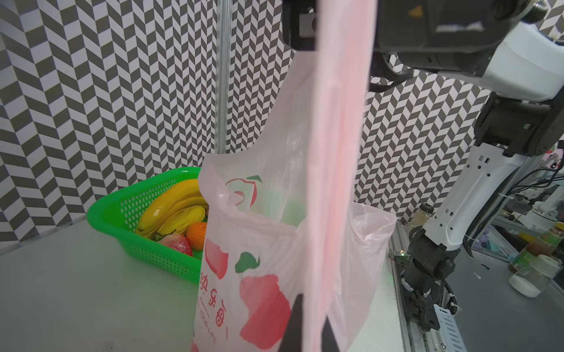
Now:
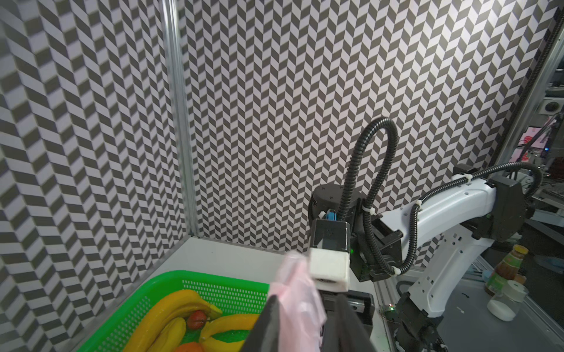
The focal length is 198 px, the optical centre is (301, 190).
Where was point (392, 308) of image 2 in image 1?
[403, 254]
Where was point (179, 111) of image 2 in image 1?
[221, 30]
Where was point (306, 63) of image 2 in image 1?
out of view
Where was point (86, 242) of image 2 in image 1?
[130, 123]
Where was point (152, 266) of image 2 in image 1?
hidden
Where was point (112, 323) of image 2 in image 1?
[144, 184]
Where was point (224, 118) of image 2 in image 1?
[263, 42]
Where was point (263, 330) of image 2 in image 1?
on the gripper
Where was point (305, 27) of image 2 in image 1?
out of view
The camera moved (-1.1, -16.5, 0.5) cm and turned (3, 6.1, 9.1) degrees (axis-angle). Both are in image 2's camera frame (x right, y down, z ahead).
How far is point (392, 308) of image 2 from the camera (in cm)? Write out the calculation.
In image 1: (403, 254)
Lens distortion: small, but non-square pixels can throw off triangulation
Depth by eye ~ 58.5 cm
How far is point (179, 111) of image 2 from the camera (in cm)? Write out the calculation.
In image 1: (221, 30)
Lens distortion: small, but non-square pixels can throw off triangulation
Depth by eye ~ 61.7 cm
